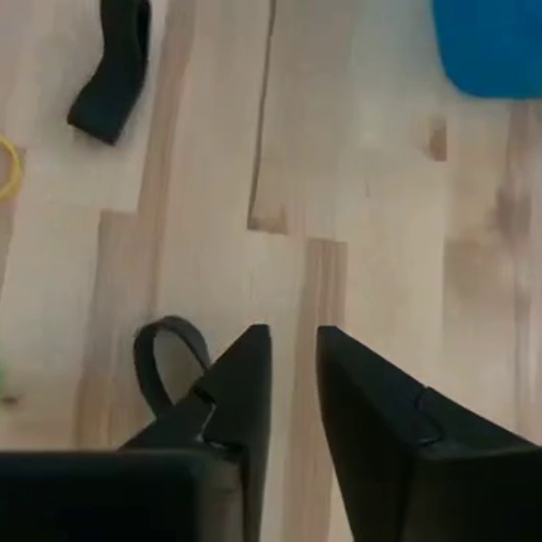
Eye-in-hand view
Please report the left/right offset of the blue bin at (526, 47) from the gripper.
[A] left 3.5 inches [B] right 3.5 inches
B
Question for the scene: gripper goes 8 inches ahead in its facing direction — is the blue bin at (526, 47) still beyond it?
[A] Yes [B] No
B
In the hand cam, gripper up or down to aim squarely at the blue bin at (526, 47)?
[A] down [B] up
B
